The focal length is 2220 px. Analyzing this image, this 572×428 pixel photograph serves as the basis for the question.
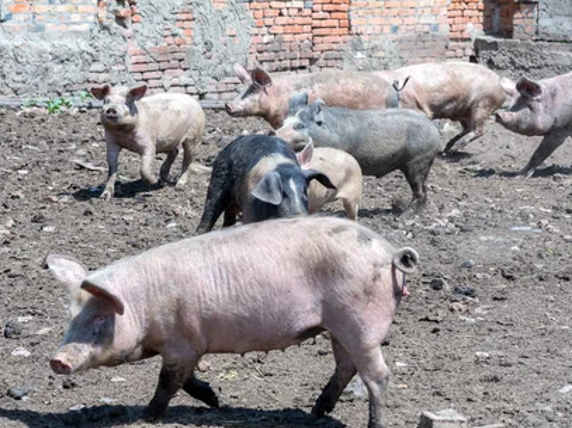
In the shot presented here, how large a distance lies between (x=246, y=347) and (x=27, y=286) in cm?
371

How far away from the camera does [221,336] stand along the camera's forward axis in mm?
9734

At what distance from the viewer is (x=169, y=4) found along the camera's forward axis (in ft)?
80.0

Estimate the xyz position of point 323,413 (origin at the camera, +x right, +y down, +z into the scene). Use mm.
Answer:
(173, 909, 10096)

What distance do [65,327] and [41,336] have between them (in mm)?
250

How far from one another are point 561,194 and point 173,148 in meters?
3.30

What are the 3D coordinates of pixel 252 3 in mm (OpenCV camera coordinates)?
(-384, -2398, 25197)

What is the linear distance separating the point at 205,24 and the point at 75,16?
73.7 inches

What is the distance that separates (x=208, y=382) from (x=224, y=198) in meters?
3.67

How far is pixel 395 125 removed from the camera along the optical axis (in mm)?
17238

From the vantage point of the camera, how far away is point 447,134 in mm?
23534

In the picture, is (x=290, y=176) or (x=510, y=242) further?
(x=510, y=242)

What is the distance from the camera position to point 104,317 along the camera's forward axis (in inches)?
375

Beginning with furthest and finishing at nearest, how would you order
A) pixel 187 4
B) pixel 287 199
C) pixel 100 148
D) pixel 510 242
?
pixel 187 4 → pixel 100 148 → pixel 510 242 → pixel 287 199

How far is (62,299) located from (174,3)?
11.9m

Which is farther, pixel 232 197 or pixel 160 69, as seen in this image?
pixel 160 69

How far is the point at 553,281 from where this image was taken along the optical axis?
554 inches

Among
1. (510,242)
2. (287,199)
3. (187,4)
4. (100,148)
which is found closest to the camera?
(287,199)

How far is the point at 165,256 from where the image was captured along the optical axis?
9796 millimetres

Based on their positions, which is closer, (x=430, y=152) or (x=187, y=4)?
(x=430, y=152)

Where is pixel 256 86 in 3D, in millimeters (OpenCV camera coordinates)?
(-274, -1186, 20547)

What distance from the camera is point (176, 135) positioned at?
18108 mm

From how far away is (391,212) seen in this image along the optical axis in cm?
1740
